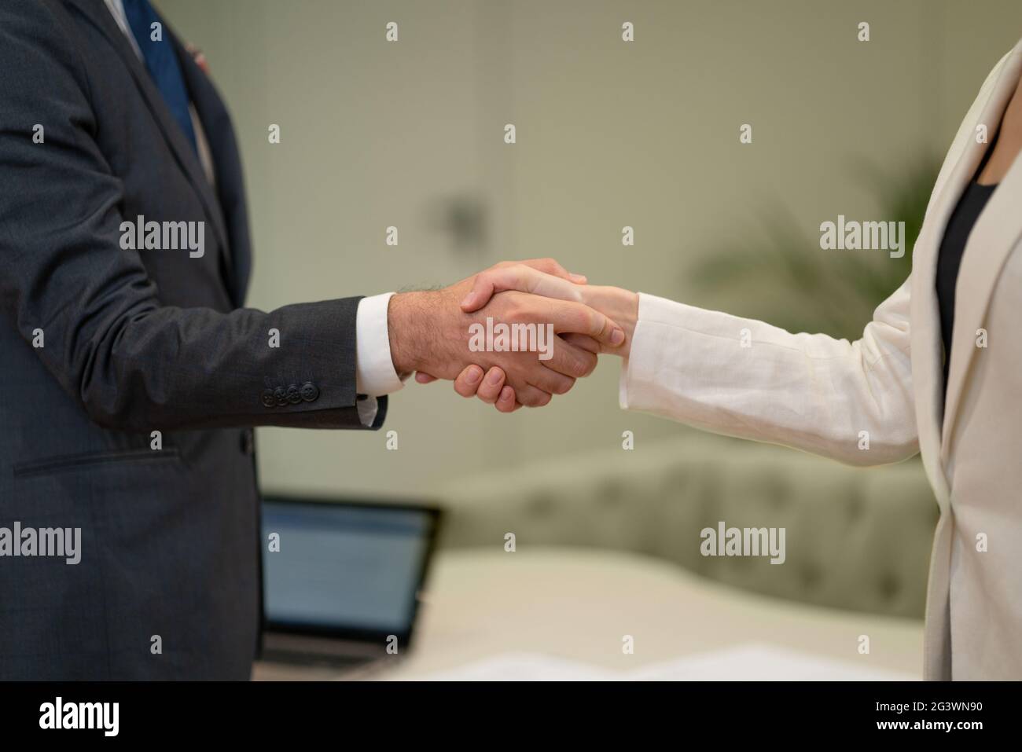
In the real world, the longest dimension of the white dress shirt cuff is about 9 cm.
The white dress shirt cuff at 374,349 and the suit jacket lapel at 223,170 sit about 30 cm from each other.
